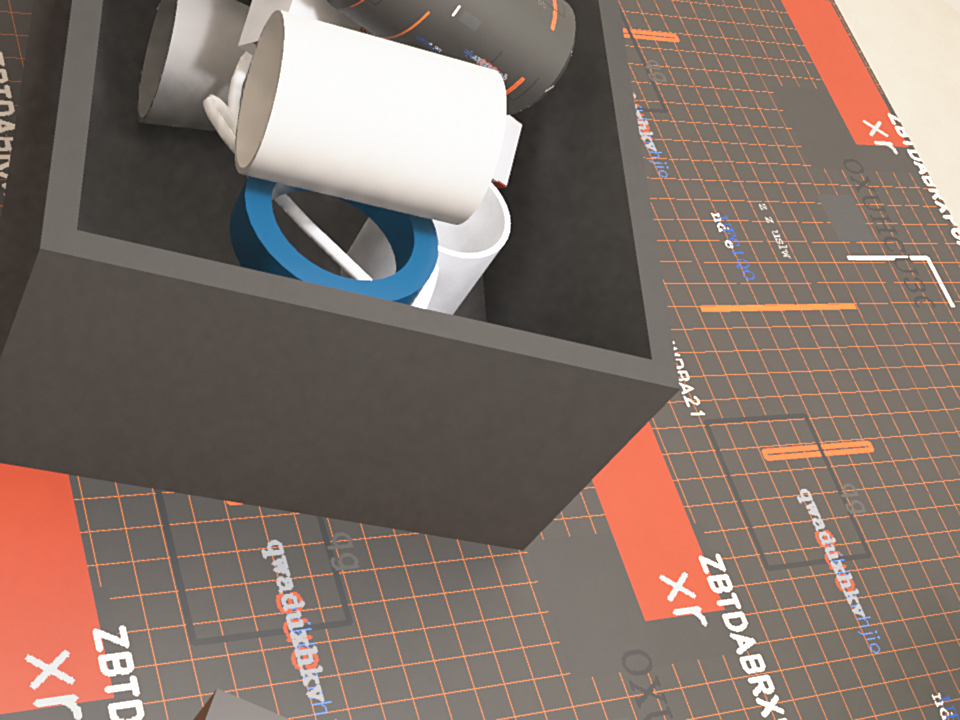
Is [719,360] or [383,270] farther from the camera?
[719,360]

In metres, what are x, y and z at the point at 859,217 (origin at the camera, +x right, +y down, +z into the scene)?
(0.284, -0.107, 1.171)

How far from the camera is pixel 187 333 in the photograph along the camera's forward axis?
68.1 cm

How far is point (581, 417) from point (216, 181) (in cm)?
28.9

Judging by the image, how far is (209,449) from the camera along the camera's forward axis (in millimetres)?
760

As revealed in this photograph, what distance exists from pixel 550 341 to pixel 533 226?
0.20 metres

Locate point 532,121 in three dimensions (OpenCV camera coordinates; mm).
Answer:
(32, -143, 940)

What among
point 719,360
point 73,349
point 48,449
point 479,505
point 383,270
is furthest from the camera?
point 719,360

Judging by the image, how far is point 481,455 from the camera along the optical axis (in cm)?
78.0

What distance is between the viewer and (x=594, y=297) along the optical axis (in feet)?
2.67

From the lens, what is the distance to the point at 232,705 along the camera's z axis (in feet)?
2.00

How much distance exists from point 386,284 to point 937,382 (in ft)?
1.65

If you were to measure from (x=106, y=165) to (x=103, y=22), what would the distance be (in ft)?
0.37

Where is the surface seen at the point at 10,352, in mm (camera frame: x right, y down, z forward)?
(-206, -3, 685)

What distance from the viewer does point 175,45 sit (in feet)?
2.80

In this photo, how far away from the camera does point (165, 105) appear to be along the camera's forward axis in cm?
87.0

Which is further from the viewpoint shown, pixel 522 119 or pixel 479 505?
pixel 522 119

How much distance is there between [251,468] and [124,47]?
0.31 meters

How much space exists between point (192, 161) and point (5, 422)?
241 mm

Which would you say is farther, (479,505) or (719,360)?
(719,360)

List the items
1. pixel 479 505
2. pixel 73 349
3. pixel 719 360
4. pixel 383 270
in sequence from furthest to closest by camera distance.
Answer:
pixel 719 360
pixel 383 270
pixel 479 505
pixel 73 349

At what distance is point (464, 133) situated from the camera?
740mm

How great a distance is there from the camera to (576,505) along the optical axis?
899 mm
